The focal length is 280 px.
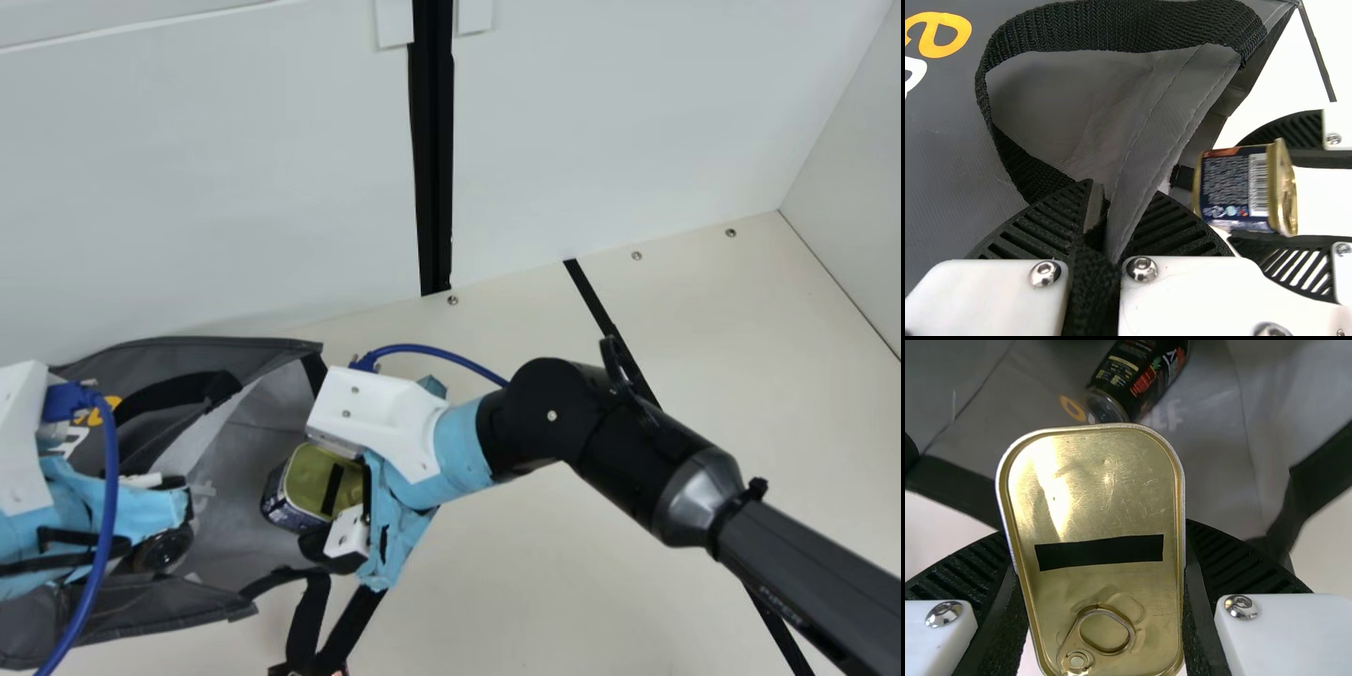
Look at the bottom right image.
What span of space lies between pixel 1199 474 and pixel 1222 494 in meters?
0.032

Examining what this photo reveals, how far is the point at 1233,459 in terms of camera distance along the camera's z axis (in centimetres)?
29.5

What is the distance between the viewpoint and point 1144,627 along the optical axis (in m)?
0.095

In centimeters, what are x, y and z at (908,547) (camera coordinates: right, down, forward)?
(-25.1, 4.5, 30.9)

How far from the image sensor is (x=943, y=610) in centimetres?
6.4

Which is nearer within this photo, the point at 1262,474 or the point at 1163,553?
the point at 1163,553

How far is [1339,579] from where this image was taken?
247mm

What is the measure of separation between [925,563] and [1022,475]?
298 millimetres

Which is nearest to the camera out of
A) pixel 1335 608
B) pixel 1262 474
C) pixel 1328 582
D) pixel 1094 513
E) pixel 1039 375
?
pixel 1335 608

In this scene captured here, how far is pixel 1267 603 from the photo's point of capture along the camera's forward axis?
0.211 feet

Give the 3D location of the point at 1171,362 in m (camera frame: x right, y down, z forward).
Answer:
(0.045, -0.154, 0.289)

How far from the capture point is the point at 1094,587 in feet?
0.301

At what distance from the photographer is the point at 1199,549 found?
94mm

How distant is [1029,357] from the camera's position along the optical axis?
0.362 metres

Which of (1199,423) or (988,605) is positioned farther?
(1199,423)

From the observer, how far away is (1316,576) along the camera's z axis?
0.820 feet

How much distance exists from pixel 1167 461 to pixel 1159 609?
50 mm

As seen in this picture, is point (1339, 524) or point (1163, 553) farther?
point (1339, 524)

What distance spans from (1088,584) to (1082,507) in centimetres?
2.6

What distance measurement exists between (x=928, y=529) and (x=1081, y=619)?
1.009ft

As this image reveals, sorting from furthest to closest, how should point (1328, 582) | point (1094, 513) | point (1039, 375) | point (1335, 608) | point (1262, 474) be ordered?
point (1039, 375)
point (1262, 474)
point (1328, 582)
point (1094, 513)
point (1335, 608)

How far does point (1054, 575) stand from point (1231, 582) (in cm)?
5.5

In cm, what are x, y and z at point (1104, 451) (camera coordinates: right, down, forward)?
(-0.7, -1.7, 8.4)
